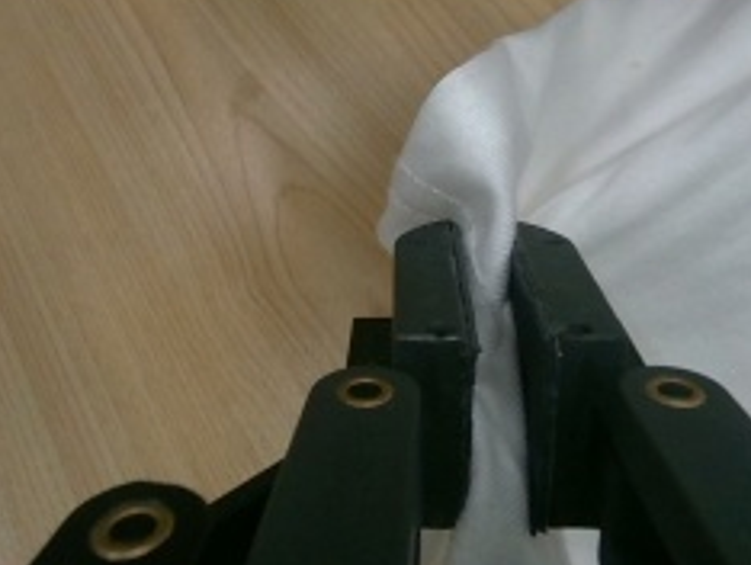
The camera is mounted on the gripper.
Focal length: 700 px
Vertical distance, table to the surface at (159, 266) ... 0.0cm
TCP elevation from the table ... 6.3cm
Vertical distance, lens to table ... 16.3cm
